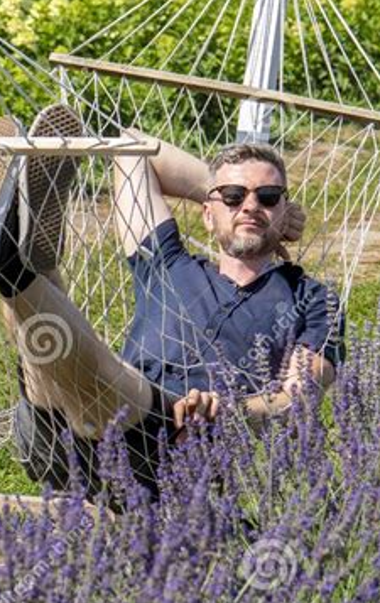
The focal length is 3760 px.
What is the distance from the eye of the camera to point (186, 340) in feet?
21.4

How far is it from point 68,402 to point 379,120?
1238 mm

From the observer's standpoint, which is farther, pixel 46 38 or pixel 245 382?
pixel 46 38

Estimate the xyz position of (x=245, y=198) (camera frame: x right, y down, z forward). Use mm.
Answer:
(98, -182, 6640)

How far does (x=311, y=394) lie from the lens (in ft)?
18.0

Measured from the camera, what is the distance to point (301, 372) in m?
5.65

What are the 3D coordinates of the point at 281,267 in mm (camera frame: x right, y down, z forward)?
(163, -60, 6720)

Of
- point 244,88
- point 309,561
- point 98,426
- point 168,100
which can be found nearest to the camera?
point 309,561

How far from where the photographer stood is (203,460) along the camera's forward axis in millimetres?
5368

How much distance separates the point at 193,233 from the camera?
10.8m

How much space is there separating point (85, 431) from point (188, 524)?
115 centimetres

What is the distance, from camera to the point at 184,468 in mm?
5110

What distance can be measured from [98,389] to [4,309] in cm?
23

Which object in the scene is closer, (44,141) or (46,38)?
(44,141)

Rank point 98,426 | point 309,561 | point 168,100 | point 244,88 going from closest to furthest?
point 309,561 < point 98,426 < point 244,88 < point 168,100

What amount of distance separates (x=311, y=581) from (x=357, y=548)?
17.5 inches

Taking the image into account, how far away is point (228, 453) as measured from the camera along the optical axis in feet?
17.3

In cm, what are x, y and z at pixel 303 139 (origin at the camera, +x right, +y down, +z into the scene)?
(40, -57, 1330)

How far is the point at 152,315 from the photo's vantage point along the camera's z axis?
22.0 feet

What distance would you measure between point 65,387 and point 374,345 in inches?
18.5

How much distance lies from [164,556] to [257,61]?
3.72m

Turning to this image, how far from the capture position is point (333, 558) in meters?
4.87

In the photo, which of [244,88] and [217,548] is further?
[244,88]
